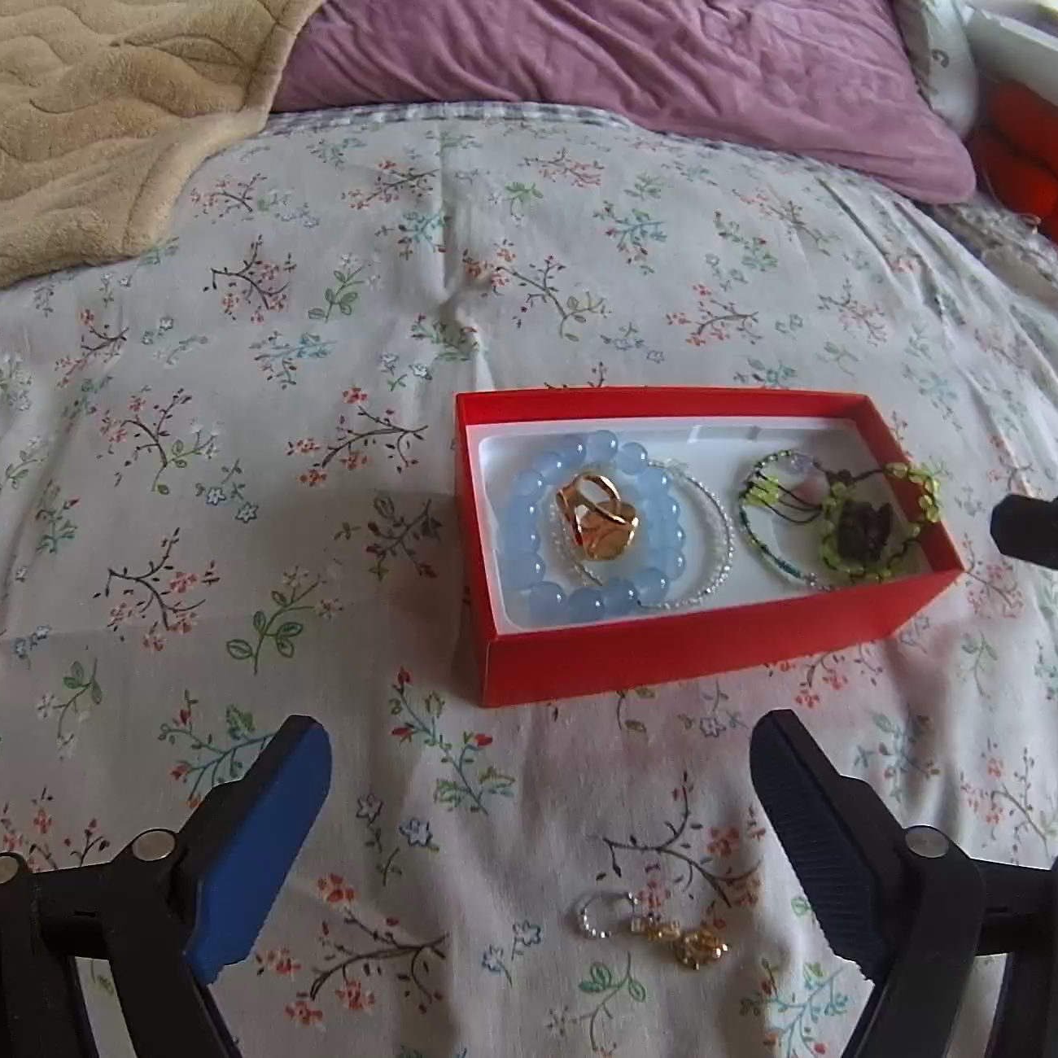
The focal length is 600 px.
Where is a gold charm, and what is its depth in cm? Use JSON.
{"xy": [600, 526], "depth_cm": 19.4}
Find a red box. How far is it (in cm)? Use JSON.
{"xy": [605, 655], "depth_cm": 17.6}
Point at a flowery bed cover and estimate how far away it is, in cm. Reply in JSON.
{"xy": [175, 509], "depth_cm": 22.0}
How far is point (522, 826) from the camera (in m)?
0.18
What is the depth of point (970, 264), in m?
0.40
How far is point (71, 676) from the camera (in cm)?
17.7
